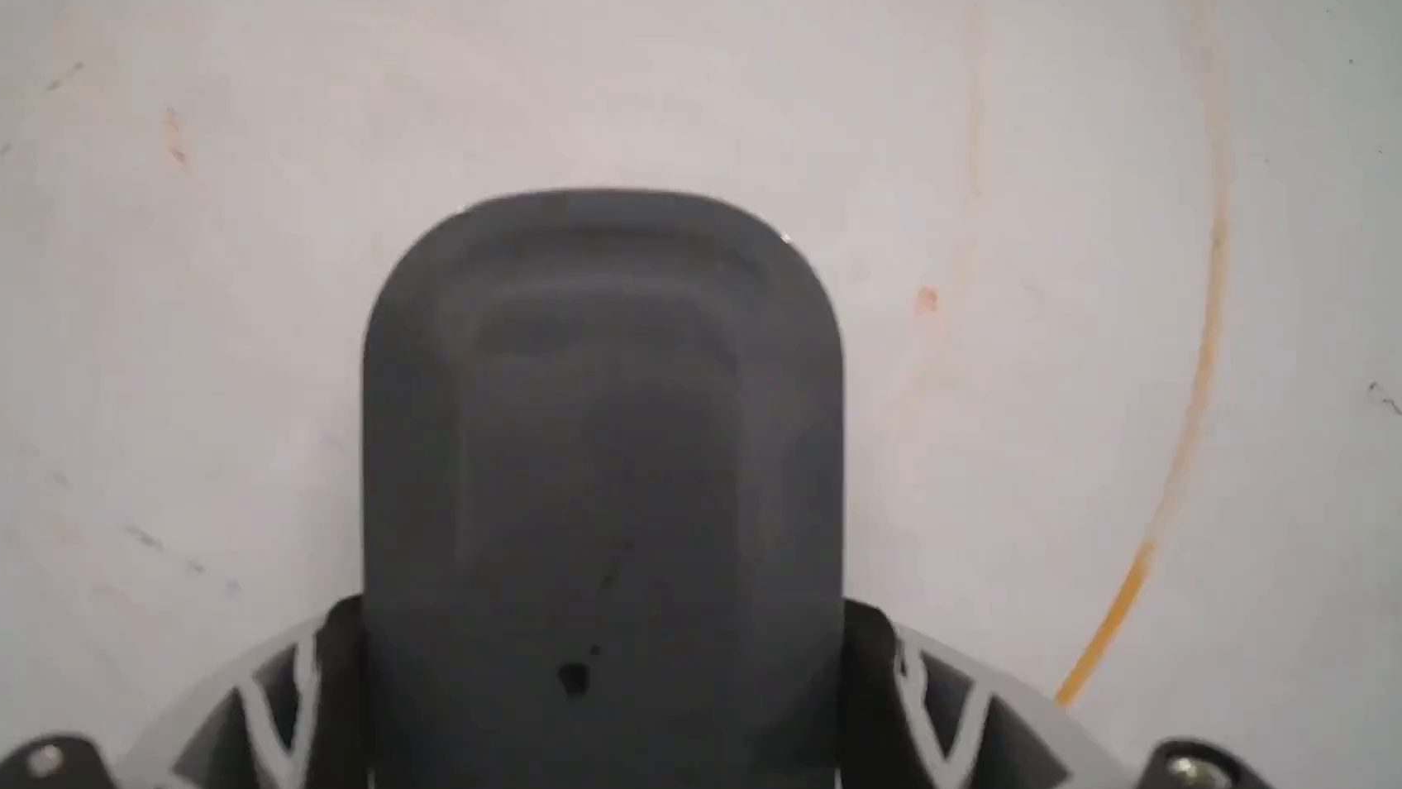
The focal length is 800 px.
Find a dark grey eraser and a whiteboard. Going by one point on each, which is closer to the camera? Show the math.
Dark grey eraser: at (602, 626), depth ≈ 9.3 cm
Whiteboard: at (35, 342), depth ≈ 11.9 cm
Comparison: 9.3 < 11.9
Answer: dark grey eraser
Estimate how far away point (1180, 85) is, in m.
0.11
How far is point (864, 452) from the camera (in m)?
0.12
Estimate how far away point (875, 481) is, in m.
0.12
